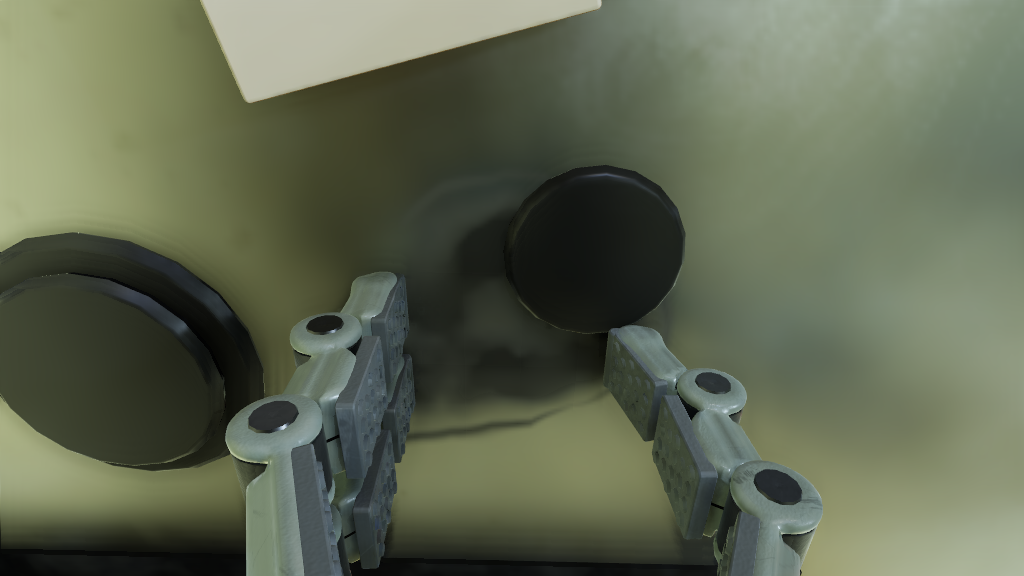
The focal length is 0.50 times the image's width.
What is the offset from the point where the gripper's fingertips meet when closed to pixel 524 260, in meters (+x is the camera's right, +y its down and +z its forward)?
(0.001, -0.027, -0.009)

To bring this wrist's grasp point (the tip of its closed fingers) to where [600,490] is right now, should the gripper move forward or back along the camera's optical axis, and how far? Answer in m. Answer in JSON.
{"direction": "forward", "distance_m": 0.034}

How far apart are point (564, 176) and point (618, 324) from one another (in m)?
0.044

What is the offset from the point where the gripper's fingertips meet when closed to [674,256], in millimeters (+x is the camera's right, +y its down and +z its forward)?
(40, -28, -10)

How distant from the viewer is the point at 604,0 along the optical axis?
0.373ft

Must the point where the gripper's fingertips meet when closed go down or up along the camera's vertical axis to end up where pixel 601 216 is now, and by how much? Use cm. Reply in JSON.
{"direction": "up", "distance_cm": 3.7}

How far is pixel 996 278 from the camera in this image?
0.142 m

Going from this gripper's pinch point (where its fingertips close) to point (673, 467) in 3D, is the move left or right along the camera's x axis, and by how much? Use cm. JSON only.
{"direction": "right", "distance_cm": 3.2}

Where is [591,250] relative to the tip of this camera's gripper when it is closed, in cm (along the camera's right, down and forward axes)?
(1.8, -2.9, -1.1)

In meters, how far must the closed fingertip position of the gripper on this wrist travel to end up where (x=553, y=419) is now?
0.032

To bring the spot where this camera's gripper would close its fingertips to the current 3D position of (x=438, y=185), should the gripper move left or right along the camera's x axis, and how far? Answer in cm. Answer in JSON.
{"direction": "left", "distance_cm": 2.1}

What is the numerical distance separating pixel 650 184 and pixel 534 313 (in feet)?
0.148

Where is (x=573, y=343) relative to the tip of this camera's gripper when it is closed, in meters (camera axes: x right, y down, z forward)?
(0.016, -0.003, 0.008)

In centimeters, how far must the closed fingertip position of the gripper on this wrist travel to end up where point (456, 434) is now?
4.1

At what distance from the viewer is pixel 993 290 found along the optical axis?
0.144m

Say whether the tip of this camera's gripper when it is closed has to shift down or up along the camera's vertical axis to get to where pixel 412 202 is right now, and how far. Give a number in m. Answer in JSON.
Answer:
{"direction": "up", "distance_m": 0.041}

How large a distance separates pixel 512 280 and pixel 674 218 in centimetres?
4.4

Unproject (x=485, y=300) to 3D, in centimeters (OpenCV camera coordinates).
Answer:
(-0.7, 0.3, 14.6)

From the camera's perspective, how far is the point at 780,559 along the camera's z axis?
0.273 feet

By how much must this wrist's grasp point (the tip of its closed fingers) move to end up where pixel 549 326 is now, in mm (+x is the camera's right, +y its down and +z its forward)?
(8, -8, 5)
